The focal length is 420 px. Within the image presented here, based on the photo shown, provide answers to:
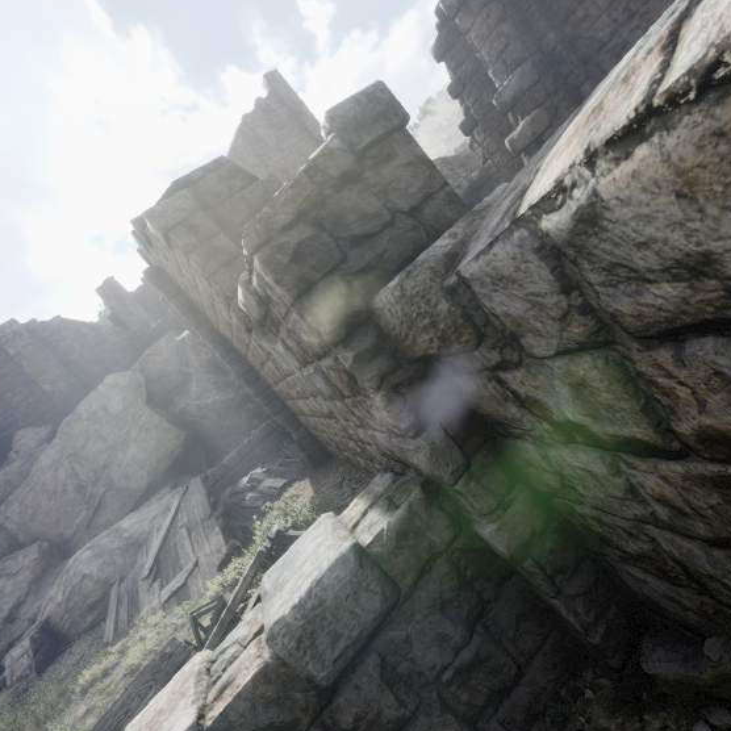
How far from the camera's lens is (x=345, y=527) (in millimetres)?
2849

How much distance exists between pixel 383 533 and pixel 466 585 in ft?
2.20

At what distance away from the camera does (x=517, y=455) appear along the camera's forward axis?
2364 mm

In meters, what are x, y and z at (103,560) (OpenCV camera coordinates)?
(-8.12, 6.01, 13.65)

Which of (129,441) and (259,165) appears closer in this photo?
(129,441)

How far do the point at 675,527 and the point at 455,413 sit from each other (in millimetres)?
1120

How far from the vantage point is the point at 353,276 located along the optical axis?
2.35 metres

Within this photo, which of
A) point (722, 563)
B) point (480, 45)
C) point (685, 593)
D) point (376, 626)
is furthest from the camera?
point (480, 45)

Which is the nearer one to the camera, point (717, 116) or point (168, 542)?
point (717, 116)

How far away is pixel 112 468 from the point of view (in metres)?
19.7

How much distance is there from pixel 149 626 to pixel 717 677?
10.5 metres

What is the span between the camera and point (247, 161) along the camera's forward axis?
3055cm

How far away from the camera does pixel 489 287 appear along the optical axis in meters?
1.48

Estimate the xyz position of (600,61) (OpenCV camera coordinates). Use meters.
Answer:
(5.12, -6.65, 8.69)

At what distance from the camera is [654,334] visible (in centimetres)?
110

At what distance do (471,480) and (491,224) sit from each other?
1536 mm

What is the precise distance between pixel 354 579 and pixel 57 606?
15.6 metres

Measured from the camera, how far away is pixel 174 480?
63.1 ft

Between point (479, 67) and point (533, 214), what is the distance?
12.6 metres

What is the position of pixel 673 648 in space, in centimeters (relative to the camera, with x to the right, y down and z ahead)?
(172, 157, 237)

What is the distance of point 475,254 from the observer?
1.42 m

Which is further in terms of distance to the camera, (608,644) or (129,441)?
(129,441)

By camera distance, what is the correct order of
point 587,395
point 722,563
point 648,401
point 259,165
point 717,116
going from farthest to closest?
point 259,165 → point 722,563 → point 587,395 → point 648,401 → point 717,116
